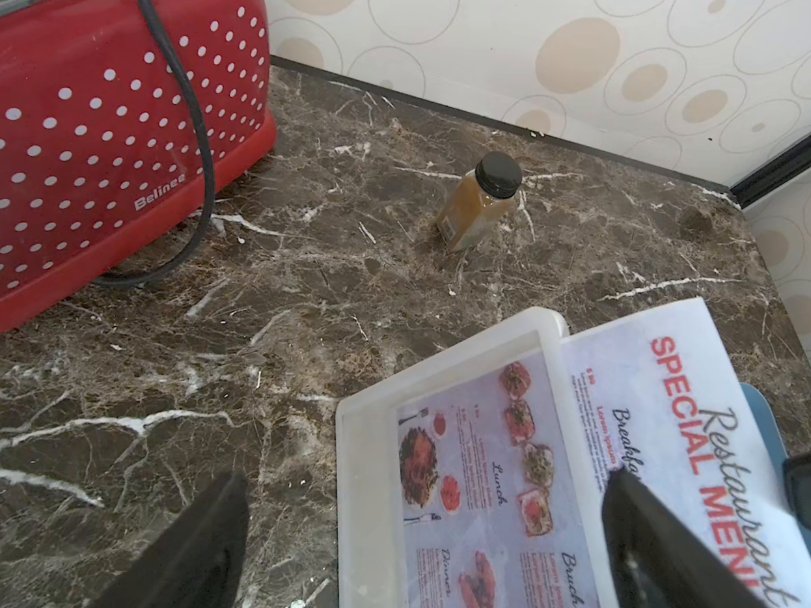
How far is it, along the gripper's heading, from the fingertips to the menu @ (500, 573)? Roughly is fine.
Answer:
roughly 5cm
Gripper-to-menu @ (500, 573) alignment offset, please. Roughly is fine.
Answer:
right by 4cm, down by 13cm
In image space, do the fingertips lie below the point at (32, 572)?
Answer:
no
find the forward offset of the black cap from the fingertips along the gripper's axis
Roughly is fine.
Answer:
roughly 32cm
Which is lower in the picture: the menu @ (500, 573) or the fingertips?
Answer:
the menu @ (500, 573)
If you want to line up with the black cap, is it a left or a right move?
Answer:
right
